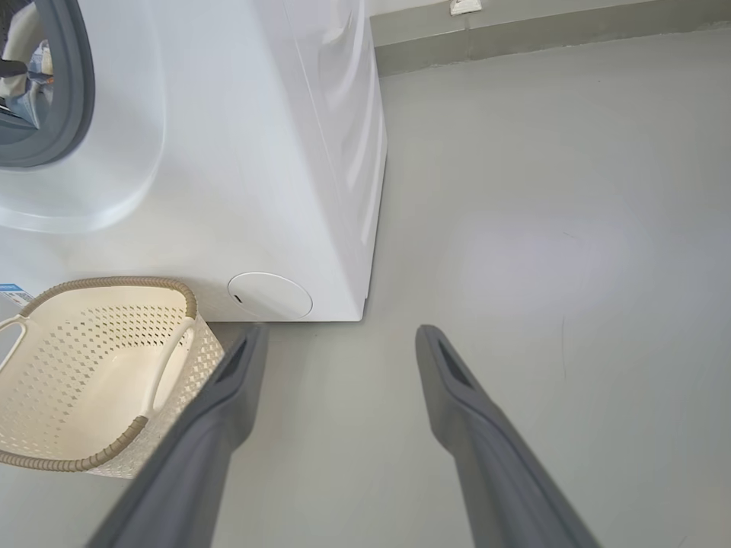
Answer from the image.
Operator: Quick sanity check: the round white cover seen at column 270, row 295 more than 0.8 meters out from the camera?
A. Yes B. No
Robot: B. No
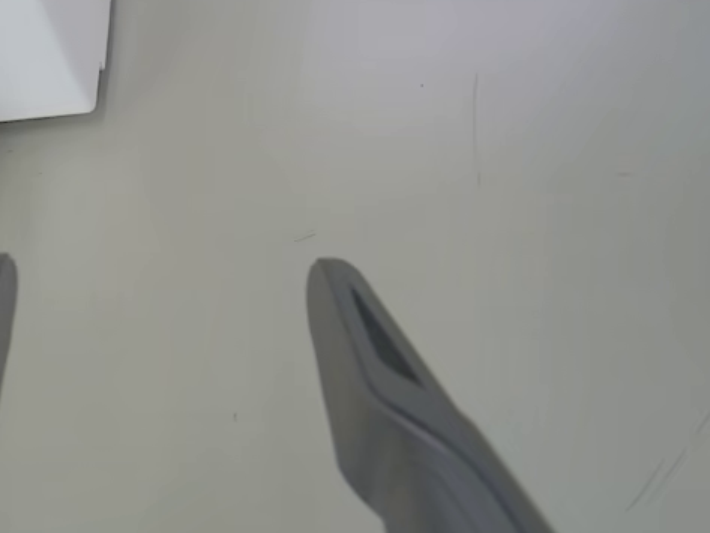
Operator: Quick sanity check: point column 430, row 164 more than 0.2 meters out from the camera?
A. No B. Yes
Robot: B. Yes
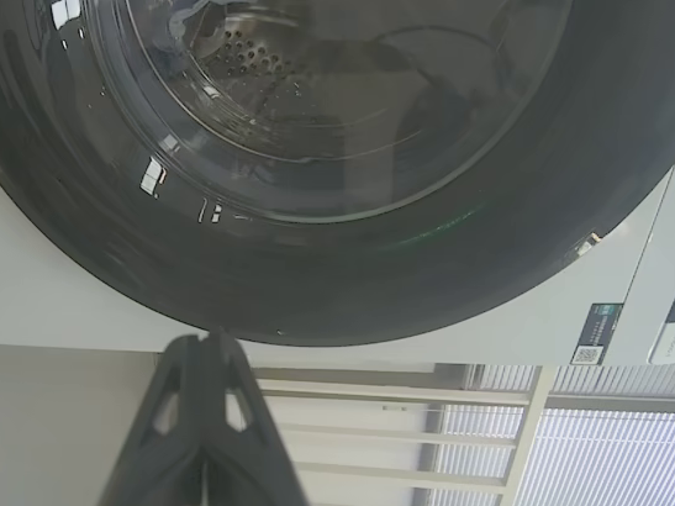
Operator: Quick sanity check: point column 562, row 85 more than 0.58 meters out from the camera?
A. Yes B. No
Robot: B. No
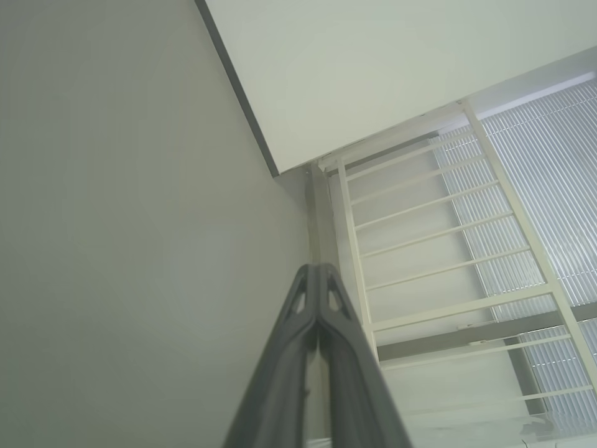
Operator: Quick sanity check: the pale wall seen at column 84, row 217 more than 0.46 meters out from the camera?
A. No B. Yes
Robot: B. Yes
